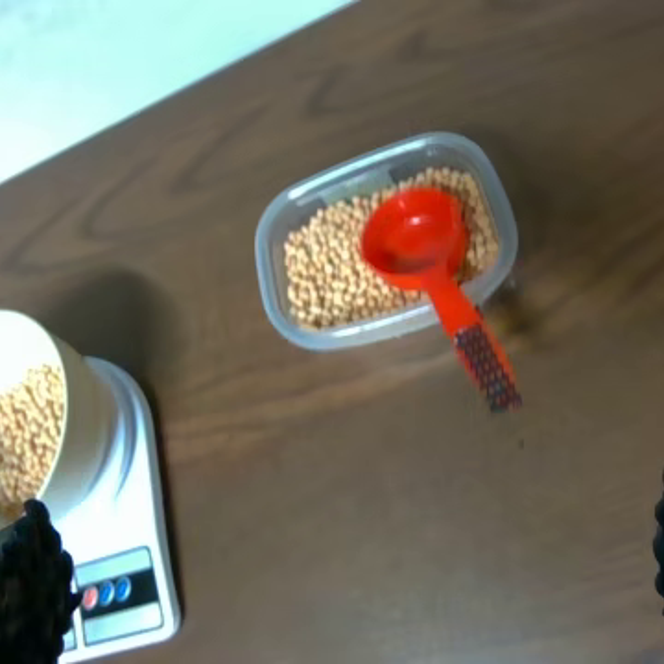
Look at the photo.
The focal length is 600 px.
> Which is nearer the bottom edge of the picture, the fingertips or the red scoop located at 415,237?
The fingertips are closer to the bottom edge than the red scoop located at 415,237.
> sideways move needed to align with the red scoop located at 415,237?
It's 1.8 inches to the right.
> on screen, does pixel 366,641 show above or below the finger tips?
In the image, pixel 366,641 is below the finger tips.
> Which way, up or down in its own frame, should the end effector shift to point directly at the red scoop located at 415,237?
Shift down.
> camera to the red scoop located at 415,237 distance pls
The depth is 14.7 inches.
